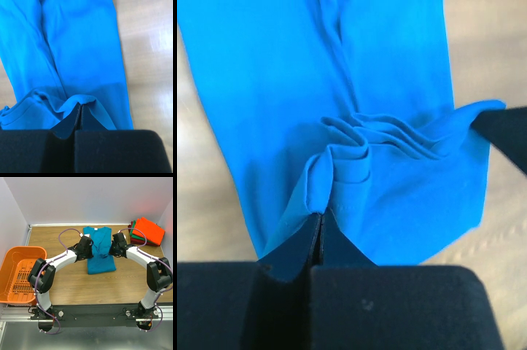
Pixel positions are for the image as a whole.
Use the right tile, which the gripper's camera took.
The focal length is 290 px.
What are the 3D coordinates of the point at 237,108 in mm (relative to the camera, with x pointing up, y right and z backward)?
(45, -78, -192)

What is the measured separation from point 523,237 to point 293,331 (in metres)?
0.378

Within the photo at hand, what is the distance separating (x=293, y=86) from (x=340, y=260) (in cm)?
16.0

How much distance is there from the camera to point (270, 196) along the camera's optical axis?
20.6 cm

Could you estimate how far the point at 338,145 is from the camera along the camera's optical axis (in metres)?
0.191

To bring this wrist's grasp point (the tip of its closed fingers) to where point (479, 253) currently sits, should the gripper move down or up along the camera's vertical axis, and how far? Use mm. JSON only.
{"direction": "down", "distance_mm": 68}

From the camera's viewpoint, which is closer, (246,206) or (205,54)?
(205,54)

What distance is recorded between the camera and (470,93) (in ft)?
0.930

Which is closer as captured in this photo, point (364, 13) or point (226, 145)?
point (226, 145)

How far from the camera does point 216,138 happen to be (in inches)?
7.45

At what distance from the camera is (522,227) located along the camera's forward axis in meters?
0.356

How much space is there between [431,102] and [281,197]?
15.6cm

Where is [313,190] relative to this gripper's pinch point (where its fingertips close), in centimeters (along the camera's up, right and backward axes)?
(1.2, -0.6, -1.0)

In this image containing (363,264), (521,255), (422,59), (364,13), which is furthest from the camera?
(521,255)

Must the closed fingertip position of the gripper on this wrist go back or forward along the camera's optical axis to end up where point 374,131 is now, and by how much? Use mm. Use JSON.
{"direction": "forward", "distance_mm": 54}

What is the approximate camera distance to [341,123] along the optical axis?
0.685ft

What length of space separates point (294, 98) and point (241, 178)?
70 millimetres

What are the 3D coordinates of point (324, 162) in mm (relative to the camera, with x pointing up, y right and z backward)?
(8, -18, -181)

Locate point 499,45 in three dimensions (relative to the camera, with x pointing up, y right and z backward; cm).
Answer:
(12.8, 14.5, -29.0)

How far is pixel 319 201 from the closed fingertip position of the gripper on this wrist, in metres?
0.007

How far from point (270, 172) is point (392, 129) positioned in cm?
9.4

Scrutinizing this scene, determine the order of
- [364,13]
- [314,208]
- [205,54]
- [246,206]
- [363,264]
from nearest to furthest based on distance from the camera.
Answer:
[363,264] < [314,208] < [205,54] < [246,206] < [364,13]

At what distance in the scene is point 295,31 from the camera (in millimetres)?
202

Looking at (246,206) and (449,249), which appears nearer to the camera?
(246,206)

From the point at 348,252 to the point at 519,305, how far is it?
398 mm

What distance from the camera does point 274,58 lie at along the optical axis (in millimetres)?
198

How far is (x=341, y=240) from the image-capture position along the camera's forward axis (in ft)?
0.322
